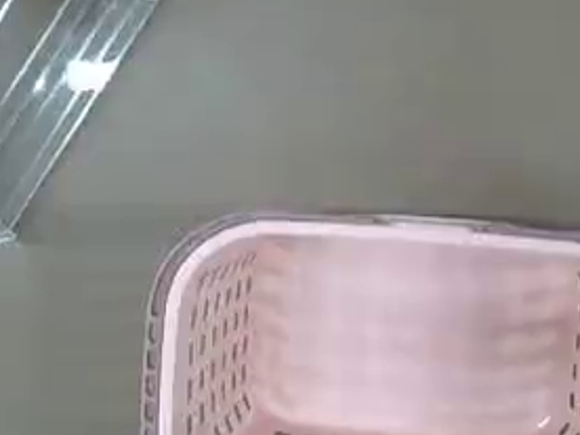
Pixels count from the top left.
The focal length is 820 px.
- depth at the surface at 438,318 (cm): 60
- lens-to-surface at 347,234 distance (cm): 44
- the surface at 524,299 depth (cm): 59
